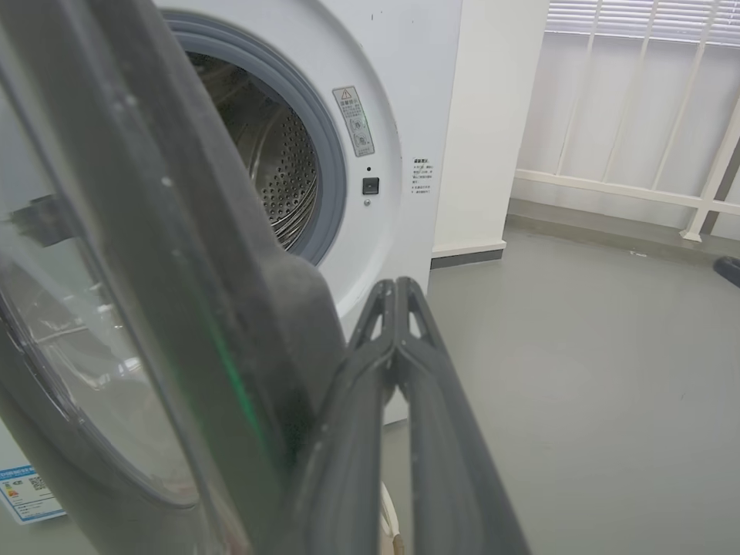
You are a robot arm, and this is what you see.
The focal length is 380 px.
From where this photo was taken, how far away is pixel (718, 150), in metres? Format: JSON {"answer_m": 1.35}
From where this photo was taken, how far away is pixel (527, 248), in metres? Format: JSON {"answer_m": 1.49}
From where this photo was taken, how far away is pixel (541, 79), in metres? Format: JSON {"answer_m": 1.61}
From where this photo was taken, how far away is pixel (736, 171), in metres? Format: JSON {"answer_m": 1.36}
From where this photo was taken, how far away is pixel (728, 71), in metres? Format: JSON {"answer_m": 1.23}
From where this photo was taken, how far away is pixel (677, 266), in metres? Format: JSON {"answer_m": 1.38}
